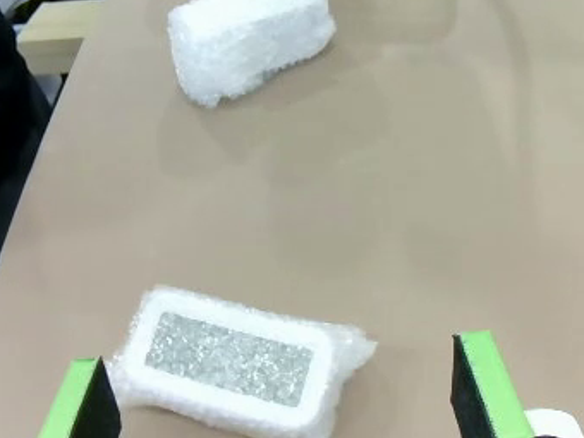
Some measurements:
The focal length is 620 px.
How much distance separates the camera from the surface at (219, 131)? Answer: 56.9 cm or so.
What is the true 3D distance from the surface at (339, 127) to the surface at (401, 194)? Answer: Just about 8.8 cm.
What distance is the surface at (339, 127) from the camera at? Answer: About 55.9 cm.
